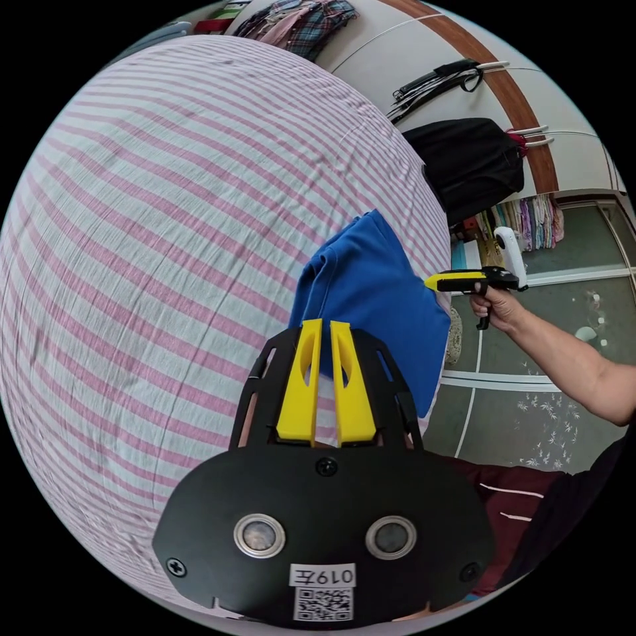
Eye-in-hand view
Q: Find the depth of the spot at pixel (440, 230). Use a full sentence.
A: Looking through the camera, the spot at pixel (440, 230) is about 19.8 inches away.
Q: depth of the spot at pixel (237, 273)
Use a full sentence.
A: The estimated depth of the spot at pixel (237, 273) from the camera is 7.3 inches.
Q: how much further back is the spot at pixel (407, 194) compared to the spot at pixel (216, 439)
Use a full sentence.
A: The spot at pixel (407, 194) is more remote from the camera than the spot at pixel (216, 439) by 9.5 inches.
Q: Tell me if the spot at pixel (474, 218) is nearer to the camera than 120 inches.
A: Yes.
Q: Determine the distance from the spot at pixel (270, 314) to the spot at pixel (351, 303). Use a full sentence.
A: The segment joining the spot at pixel (270, 314) and the spot at pixel (351, 303) has a length of 4.1 inches.
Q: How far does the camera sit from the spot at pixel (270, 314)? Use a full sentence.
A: In this image, the depth of the spot at pixel (270, 314) is roughly 8.0 inches.
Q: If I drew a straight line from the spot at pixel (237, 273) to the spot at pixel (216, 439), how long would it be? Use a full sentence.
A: The actual distance between the spot at pixel (237, 273) and the spot at pixel (216, 439) is close to 7.1 inches.
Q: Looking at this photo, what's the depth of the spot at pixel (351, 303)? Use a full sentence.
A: By my estimate, the spot at pixel (351, 303) is 9.6 inches from the camera.
